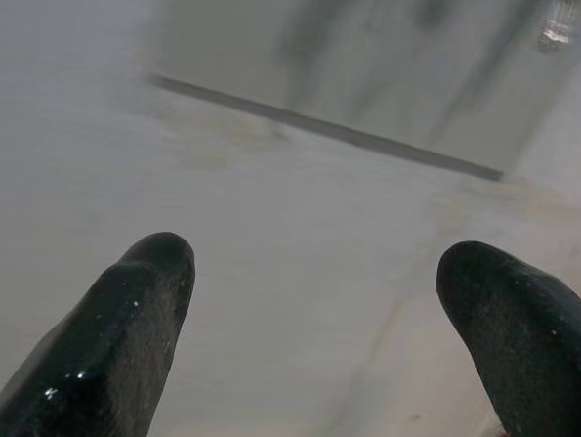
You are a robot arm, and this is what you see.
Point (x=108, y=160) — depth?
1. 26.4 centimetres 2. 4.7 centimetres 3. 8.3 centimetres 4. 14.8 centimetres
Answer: 1
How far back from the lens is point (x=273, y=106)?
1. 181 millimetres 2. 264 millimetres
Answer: 2
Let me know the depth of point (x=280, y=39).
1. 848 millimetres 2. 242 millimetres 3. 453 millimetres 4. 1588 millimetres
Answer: 2
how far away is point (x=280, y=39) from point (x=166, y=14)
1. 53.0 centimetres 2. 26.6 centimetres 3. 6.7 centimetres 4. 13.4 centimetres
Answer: 3
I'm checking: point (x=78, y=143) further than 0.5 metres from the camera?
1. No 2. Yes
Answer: 1
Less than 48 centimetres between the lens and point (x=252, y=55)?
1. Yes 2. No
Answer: 1
